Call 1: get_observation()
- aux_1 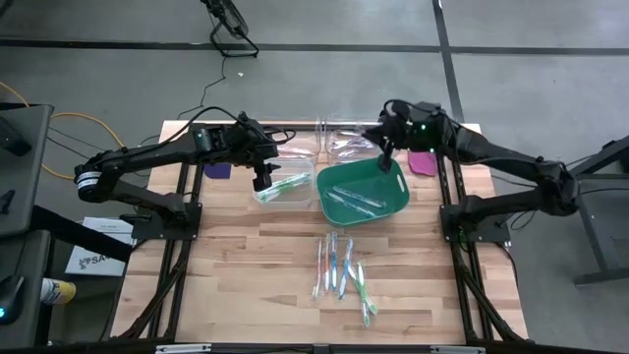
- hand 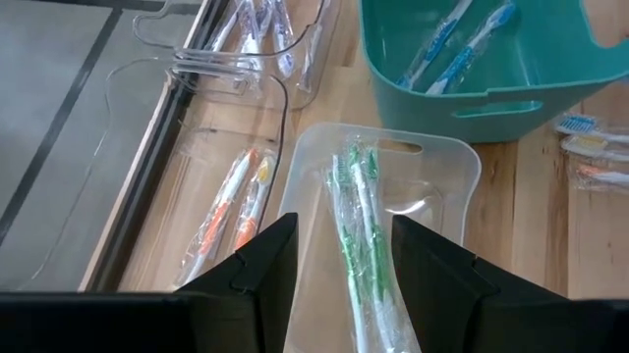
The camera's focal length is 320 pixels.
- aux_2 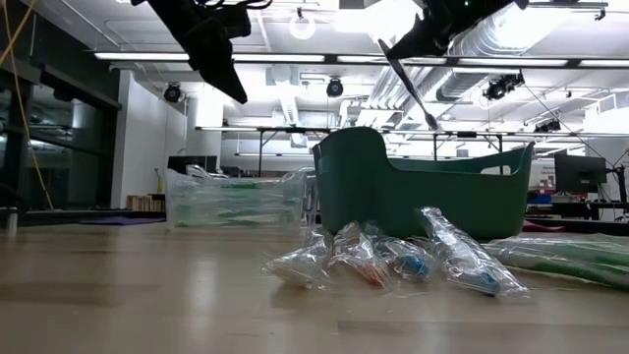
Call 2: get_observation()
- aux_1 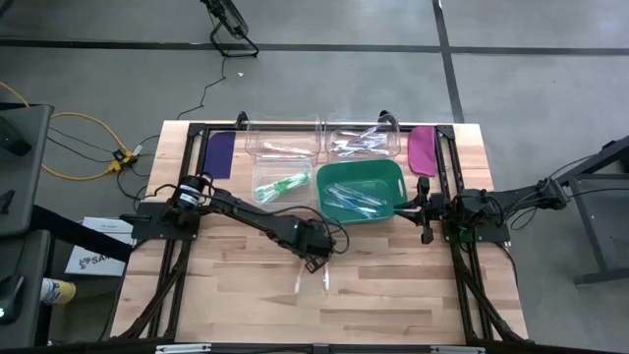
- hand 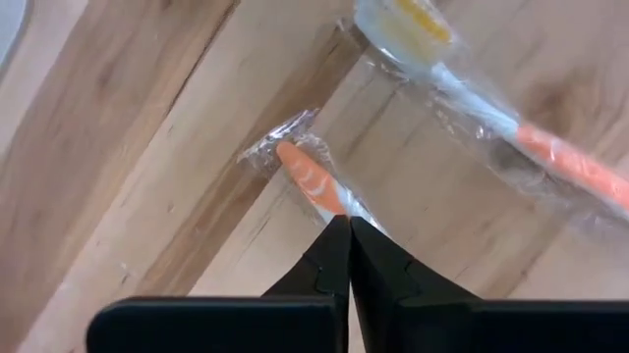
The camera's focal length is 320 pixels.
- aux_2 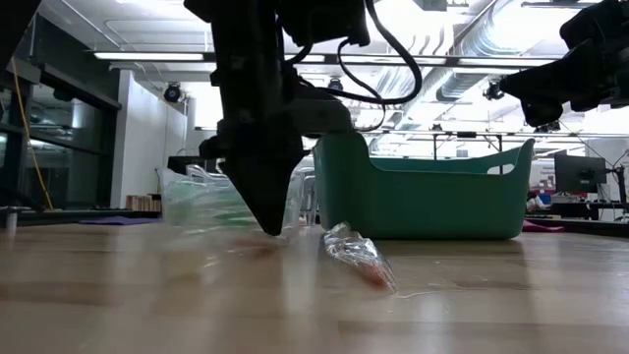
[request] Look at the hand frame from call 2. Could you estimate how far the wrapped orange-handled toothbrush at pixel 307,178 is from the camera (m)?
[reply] 0.120
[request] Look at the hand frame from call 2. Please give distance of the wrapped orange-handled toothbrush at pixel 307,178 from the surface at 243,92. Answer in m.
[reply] 0.040
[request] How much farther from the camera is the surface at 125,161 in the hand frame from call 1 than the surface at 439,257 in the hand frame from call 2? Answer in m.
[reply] 0.238
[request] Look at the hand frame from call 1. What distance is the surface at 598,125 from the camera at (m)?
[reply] 0.306
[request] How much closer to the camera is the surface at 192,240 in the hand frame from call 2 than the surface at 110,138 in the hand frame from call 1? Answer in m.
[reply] 0.250
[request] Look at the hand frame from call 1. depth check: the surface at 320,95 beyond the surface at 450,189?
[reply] yes
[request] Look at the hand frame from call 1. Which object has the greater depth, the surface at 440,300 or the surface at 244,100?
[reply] surface at 244,100
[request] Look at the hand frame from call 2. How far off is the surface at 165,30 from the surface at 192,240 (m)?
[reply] 0.081
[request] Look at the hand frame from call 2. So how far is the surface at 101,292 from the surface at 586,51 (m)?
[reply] 0.211
